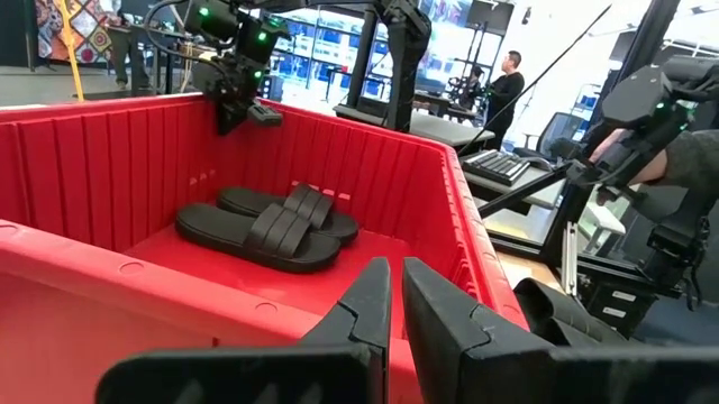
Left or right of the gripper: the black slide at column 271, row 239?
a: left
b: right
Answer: a: left
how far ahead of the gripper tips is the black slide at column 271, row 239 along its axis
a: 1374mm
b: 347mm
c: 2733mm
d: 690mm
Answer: b: 347mm
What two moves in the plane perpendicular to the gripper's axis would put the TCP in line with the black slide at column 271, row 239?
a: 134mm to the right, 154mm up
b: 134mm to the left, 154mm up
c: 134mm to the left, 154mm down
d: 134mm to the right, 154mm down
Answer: c: 134mm to the left, 154mm down
